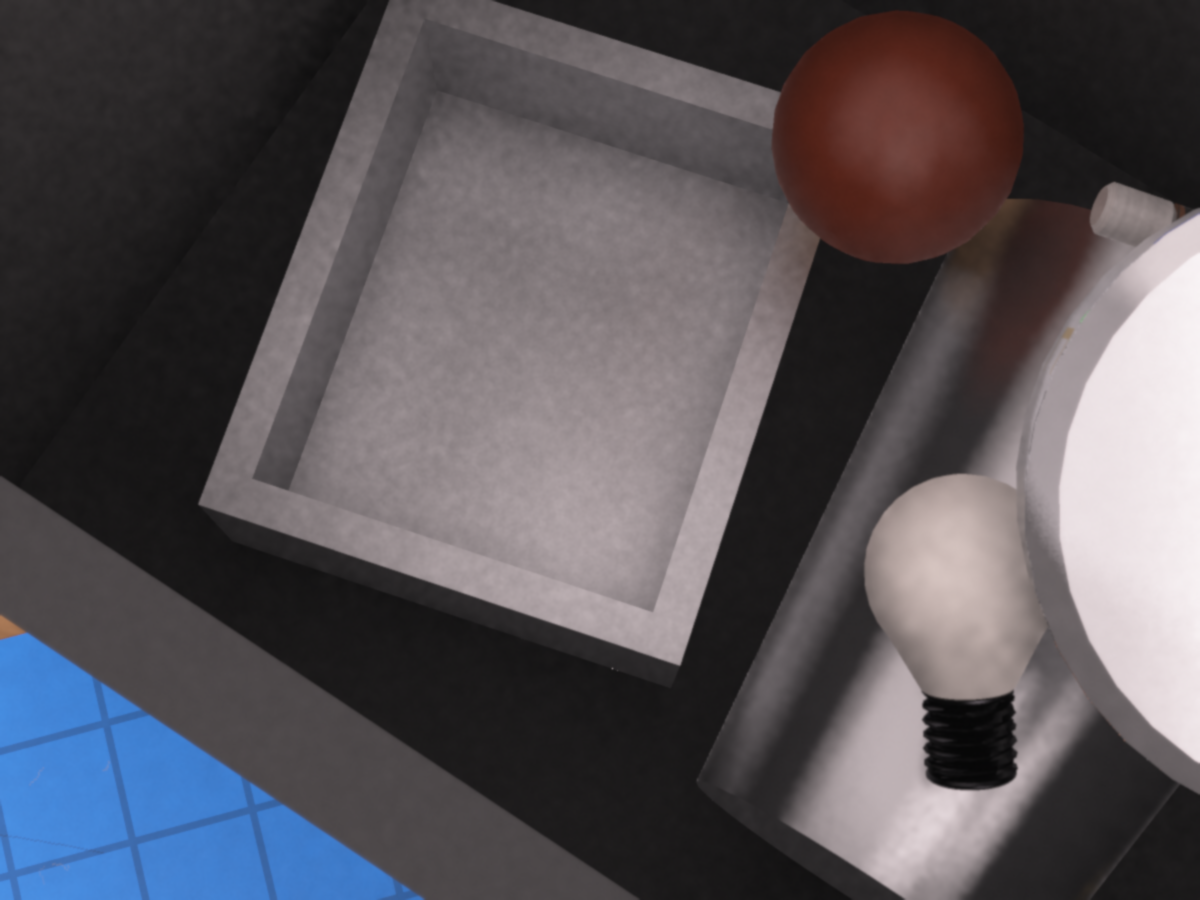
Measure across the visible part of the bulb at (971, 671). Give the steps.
True size ≈ 4.6 cm
Opposite edges: (927, 481), (998, 786)
Size in the image = √((998 - 927)² + (786 - 481)²) = 313 px
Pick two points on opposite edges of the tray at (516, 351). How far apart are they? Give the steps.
True size ≈ 10.8 cm
Opposite edges: (431, 607), (619, 42)
Size in the image = √((619 - 431)² + (607 - 42)²) = 595 px
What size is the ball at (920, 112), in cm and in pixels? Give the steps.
True size ≈ 3.9 cm
Opposite edges: (807, 226), (987, 46)
Size in the image = √((987 - 807)² + (226 - 46)²) = 255 px
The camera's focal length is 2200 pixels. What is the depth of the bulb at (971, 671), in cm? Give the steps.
Depth = focal length × true size / size in the image = 2200 × 4.6 / 313 = 32.3 cm
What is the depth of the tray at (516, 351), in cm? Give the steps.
Depth = focal length × true size / size in the image = 2200 × 10.8 / 595 = 39.9 cm
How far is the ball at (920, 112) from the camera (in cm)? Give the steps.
Depth = focal length × true size / size in the image = 2200 × 3.9 / 255 = 33.6 cm
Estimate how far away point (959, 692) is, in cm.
31.8
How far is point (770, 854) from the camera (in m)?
0.408
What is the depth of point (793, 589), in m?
0.367
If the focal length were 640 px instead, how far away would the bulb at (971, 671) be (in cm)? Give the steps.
Depth = focal length × true size / size in the image = 640 × 4.6 / 313 = 9.4 cm
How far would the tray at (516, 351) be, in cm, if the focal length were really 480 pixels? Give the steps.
Depth = focal length × true size / size in the image = 480 × 10.8 / 595 = 8.7 cm
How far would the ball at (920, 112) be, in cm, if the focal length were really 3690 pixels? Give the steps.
Depth = focal length × true size / size in the image = 3690 × 3.9 / 255 = 56.4 cm
